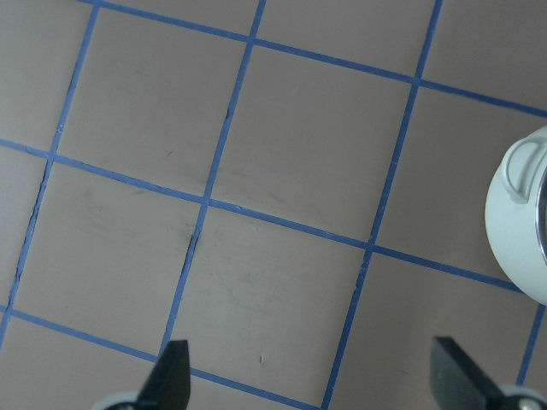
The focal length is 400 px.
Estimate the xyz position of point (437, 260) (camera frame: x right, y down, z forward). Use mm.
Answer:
(218, 77, 539)

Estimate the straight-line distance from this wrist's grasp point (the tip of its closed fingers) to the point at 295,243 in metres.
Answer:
0.393

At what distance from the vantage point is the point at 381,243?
1.788ft

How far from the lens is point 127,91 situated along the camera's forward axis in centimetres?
57.7

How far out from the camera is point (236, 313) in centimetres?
55.8

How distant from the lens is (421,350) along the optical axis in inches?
21.17

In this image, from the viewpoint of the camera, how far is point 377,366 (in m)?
0.542

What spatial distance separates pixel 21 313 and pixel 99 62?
38.8 centimetres

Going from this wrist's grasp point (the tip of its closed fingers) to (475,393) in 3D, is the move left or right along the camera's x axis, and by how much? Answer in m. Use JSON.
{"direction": "right", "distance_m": 0.044}

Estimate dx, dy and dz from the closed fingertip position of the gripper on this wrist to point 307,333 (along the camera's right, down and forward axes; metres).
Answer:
(0.030, 0.122, 0.389)

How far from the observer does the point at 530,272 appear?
44.1 cm

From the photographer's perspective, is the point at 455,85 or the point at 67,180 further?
the point at 67,180

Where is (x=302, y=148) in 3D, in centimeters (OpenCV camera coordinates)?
(3.5, -7.9, 55.6)

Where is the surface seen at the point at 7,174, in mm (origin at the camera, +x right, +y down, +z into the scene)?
(-403, -44, 588)

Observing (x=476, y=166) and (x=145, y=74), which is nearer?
(x=476, y=166)

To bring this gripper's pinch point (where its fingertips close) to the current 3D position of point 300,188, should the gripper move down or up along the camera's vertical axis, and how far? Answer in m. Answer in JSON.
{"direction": "up", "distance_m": 0.081}

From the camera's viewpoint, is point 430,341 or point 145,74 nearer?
point 430,341

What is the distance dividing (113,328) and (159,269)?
0.360ft

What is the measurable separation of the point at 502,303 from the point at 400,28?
40.1 cm

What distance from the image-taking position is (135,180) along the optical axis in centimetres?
57.3

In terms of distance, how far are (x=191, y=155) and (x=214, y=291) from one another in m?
0.197

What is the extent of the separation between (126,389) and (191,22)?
1.764 ft

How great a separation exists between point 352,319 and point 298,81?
34.1cm

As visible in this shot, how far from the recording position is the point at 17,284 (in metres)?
0.584

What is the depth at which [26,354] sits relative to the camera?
0.580 metres
